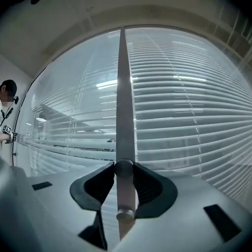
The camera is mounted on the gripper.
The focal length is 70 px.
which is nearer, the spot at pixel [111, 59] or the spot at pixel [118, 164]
the spot at pixel [118, 164]

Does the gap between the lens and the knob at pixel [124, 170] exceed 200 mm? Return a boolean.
false

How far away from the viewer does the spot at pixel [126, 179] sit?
about 102 mm

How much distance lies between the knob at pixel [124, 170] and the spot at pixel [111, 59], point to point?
about 317 mm

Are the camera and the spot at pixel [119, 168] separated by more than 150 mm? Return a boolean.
false

